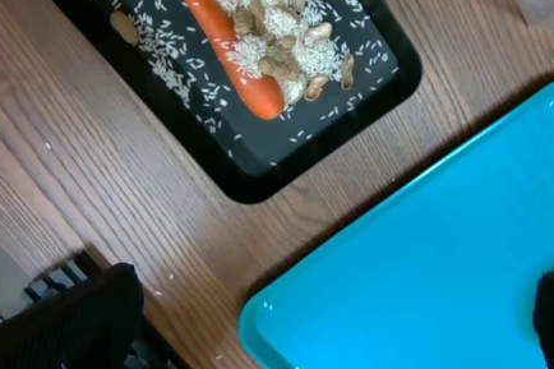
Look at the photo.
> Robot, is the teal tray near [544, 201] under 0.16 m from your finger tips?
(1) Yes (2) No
2
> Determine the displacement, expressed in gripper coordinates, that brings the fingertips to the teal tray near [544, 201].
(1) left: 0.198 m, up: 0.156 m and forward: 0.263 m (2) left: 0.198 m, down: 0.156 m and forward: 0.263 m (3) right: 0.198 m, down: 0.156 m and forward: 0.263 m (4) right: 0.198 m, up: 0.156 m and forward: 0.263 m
3
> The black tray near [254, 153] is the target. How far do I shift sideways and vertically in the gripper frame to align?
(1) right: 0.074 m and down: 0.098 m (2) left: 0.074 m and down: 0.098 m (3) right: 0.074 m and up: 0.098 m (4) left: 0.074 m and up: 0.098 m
2
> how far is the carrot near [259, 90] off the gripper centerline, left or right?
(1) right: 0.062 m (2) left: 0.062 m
2
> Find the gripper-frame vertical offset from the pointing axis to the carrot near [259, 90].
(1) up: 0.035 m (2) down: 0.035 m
2
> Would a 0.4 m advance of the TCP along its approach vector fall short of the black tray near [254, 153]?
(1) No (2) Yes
1
